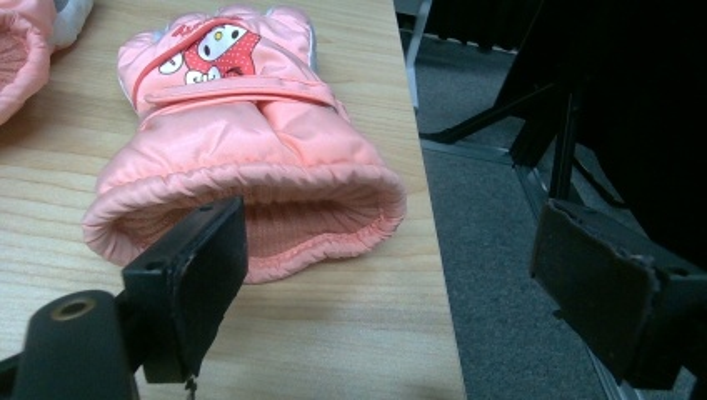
In the comparison between the spot at pixel (619, 369) and the spot at pixel (80, 265), the closer to the camera is the spot at pixel (619, 369).
The spot at pixel (544, 312) lies at roughly 34 inches from the camera.
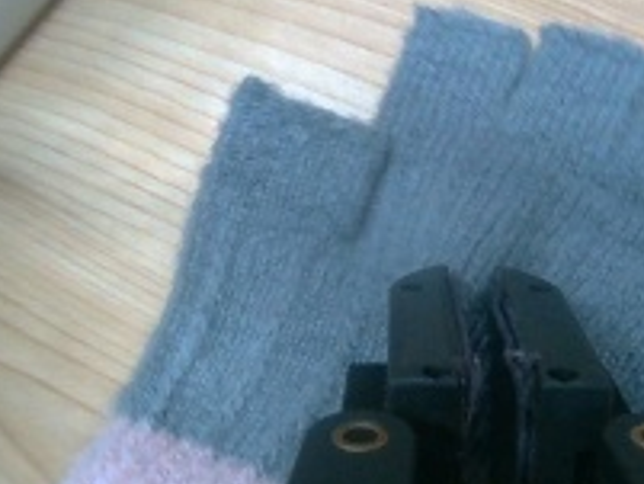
In the comparison between the spot at pixel (527, 440) and the spot at pixel (136, 161), the closer to the camera is the spot at pixel (527, 440).
The spot at pixel (360, 344) lies at roughly 4 inches from the camera.
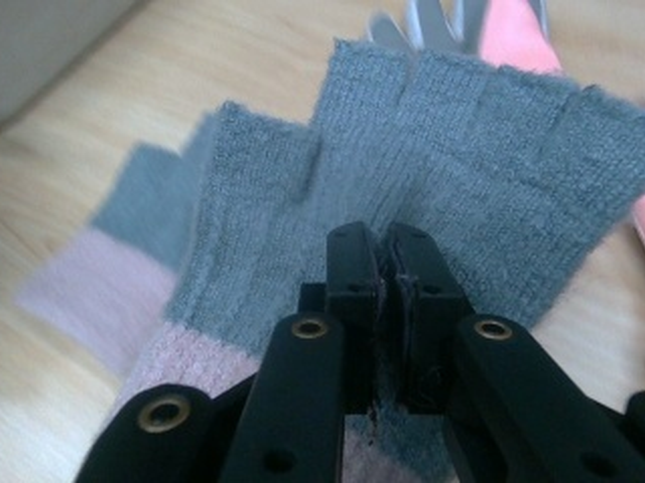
In the comparison between the spot at pixel (367, 339) and the spot at pixel (311, 77), the closer to the camera is the spot at pixel (367, 339).
The spot at pixel (333, 190) lies at roughly 4 inches from the camera.
